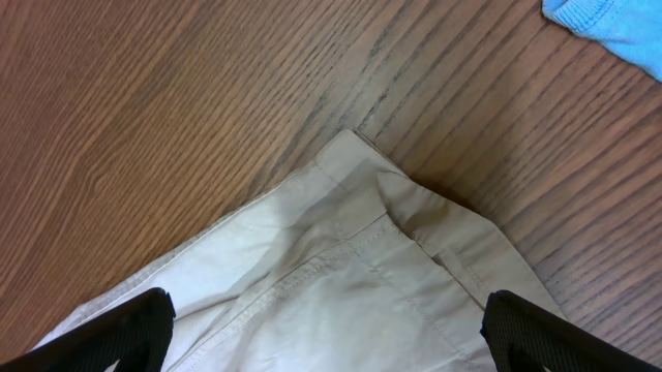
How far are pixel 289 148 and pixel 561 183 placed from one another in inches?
5.87

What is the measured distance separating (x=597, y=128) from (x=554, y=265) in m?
0.074

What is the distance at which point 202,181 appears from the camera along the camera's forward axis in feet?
0.710

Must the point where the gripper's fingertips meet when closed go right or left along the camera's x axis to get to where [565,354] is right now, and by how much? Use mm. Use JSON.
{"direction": "right", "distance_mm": 46}

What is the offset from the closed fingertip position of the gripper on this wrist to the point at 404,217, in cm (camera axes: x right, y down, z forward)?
(4.5, -1.6, 9.8)

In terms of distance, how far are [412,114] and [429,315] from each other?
11.9 centimetres

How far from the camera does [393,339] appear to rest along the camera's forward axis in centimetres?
20.6

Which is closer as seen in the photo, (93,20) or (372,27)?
(372,27)

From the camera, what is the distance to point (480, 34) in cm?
17.1

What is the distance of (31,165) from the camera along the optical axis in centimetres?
24.3

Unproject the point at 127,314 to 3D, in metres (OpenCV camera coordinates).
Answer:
(-0.045, 0.029, 0.075)

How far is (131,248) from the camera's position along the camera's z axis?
23.6 centimetres

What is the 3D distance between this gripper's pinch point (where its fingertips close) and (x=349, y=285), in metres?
0.116

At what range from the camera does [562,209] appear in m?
0.175

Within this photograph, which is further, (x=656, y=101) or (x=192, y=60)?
(x=192, y=60)

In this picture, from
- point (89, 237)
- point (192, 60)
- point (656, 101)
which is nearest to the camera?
point (656, 101)

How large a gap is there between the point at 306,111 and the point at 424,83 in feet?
0.221

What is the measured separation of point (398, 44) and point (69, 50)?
215 millimetres

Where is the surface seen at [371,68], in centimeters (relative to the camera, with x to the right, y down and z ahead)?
(2.4, -6.4, 18.5)

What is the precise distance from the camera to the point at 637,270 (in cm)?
17.2

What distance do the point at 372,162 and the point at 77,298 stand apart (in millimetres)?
246

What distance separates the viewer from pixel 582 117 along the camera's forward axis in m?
0.167

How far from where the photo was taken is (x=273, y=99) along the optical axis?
199 mm

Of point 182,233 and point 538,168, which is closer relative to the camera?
point 538,168

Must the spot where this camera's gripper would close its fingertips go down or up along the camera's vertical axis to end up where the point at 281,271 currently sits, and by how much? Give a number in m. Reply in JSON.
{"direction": "down", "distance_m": 0.020}

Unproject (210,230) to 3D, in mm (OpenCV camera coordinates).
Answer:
(-75, 30, 215)

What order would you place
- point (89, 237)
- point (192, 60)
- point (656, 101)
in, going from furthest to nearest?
point (89, 237), point (192, 60), point (656, 101)
